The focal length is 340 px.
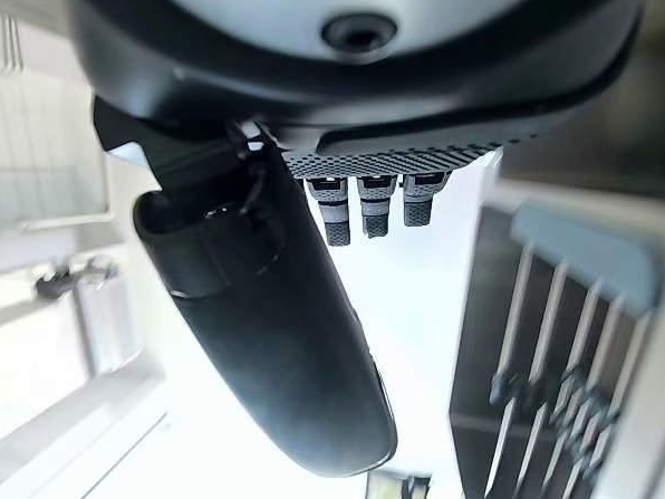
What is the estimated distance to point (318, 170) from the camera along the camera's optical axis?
8.1cm

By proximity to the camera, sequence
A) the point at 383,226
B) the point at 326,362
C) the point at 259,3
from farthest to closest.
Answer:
the point at 383,226, the point at 326,362, the point at 259,3

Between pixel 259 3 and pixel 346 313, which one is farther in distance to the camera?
pixel 346 313

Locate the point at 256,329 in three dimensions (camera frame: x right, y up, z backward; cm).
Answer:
(-1.4, -1.5, -6.1)

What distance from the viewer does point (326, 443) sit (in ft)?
0.245

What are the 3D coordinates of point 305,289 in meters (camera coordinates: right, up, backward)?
(-0.005, -0.007, -0.061)

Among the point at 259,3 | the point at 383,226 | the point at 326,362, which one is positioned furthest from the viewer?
the point at 383,226

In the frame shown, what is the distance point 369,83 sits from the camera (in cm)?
4.7

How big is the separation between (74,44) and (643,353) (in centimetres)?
22.6

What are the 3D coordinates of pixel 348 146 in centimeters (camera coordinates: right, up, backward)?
(0.3, 1.9, -6.2)

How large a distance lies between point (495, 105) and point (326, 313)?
0.145ft

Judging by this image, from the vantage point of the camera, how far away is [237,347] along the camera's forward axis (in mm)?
63

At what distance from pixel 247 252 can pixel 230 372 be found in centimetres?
2.6

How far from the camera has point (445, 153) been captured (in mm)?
71

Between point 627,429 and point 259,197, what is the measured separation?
0.208m

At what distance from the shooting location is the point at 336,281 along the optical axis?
0.222 ft

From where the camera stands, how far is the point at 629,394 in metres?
0.164

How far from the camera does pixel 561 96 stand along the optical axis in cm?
5.1

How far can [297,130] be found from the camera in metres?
0.056

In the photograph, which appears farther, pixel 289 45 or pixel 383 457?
pixel 383 457
